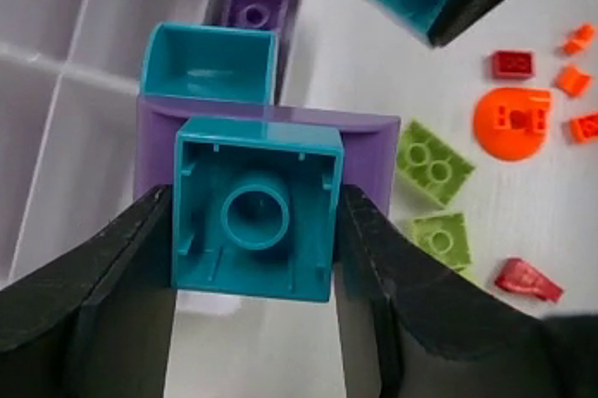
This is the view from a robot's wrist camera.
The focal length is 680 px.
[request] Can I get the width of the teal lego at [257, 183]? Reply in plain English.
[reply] Something like 3.1 centimeters.
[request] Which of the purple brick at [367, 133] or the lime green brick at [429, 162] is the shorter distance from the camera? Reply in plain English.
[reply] The purple brick, by the look of it.
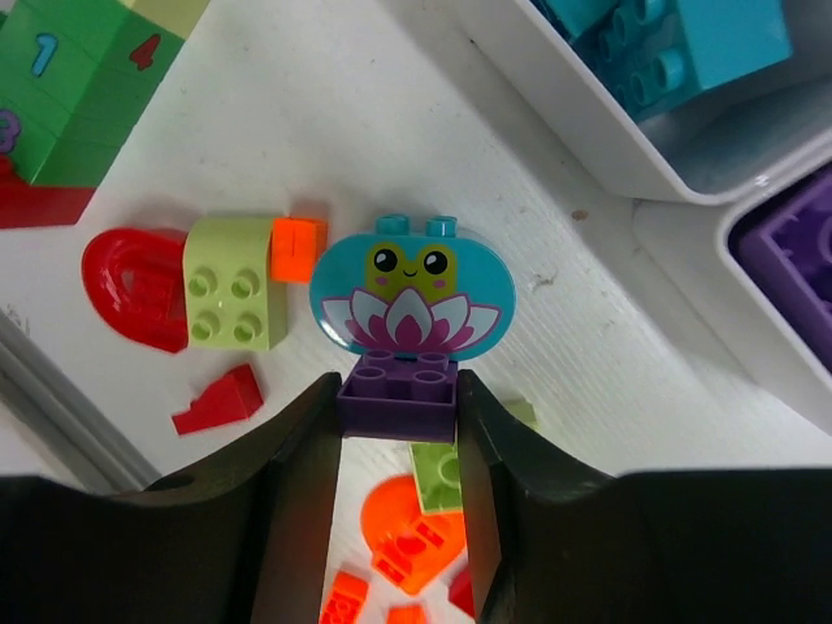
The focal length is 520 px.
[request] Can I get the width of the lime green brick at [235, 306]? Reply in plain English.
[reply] Something like 3.2 centimeters.
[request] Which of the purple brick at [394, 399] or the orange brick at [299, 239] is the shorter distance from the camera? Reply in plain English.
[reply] The purple brick, by the look of it.
